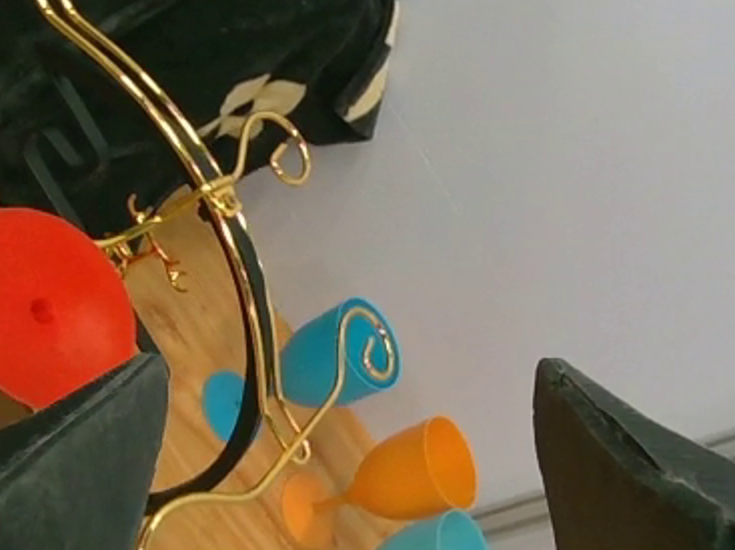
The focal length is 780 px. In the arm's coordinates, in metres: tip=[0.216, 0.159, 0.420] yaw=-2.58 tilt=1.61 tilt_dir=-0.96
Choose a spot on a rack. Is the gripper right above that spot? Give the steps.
Rack: at (211, 195)
Spot straight below the gripper: left of the image
Error right in the image ≈ 0.038 m
Error up in the image ≈ 0.172 m
Image right, in the arm's axes = (cos(yaw), sin(yaw)) = (cos(-2.58), sin(-2.58)) = (-0.846, -0.533)
Image up, in the arm's axes = (-sin(yaw), cos(yaw)) = (0.533, -0.846)
Move = error right × image right + error up × image up = 0.038 × (-0.846, -0.533) + 0.172 × (0.533, -0.846) = (0.060, -0.166) m
Target = tip + move = (0.216, 0.159) + (0.060, -0.166) = (0.276, -0.007) m
Length of the move = √(0.060² + (-0.166)²) = 0.177 m
Lined up (within 0.02 m)? 0.177 ≥ 0.02, so no
